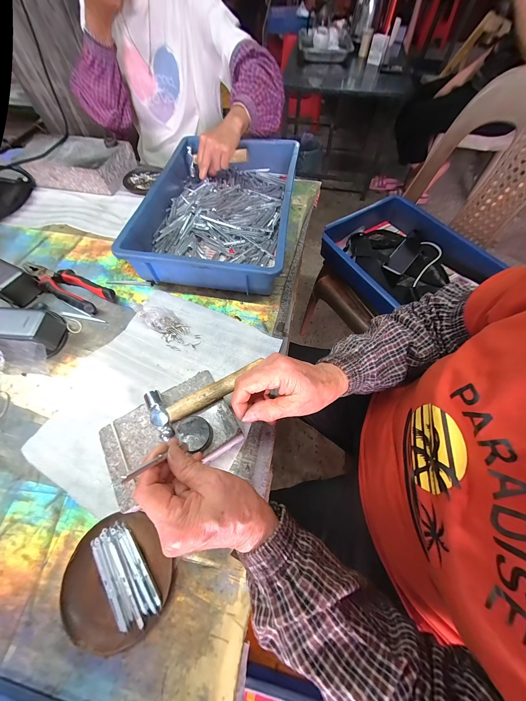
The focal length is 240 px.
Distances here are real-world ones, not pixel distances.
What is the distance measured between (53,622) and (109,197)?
2.580ft

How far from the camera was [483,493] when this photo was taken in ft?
0.608

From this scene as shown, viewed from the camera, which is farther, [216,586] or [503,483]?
[216,586]

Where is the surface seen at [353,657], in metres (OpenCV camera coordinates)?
(0.068, 0.233, 0.181)

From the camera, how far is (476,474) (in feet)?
0.629

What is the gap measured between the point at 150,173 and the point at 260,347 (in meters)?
0.628

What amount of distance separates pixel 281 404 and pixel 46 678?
0.360 metres

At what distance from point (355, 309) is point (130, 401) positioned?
1.904 feet

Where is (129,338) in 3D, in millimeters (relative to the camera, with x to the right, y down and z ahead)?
(-227, -20, 407)

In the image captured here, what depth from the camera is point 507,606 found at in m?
0.155

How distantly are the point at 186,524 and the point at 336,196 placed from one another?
213.2 centimetres

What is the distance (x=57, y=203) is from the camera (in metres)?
0.585

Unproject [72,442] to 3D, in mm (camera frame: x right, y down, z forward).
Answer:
(-266, 128, 333)

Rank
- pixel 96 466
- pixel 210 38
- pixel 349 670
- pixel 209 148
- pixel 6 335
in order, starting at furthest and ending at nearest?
pixel 210 38, pixel 209 148, pixel 6 335, pixel 96 466, pixel 349 670

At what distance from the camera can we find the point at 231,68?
655 millimetres

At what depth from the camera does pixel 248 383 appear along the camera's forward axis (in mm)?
232

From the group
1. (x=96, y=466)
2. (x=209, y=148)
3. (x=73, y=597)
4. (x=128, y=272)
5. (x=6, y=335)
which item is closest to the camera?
(x=73, y=597)

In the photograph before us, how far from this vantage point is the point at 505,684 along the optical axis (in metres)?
0.151

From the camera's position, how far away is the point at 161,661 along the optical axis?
0.804 ft

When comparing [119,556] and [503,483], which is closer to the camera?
[503,483]

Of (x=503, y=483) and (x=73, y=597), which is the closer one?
(x=503, y=483)

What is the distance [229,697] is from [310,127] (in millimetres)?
2710

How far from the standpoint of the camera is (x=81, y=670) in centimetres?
23.8
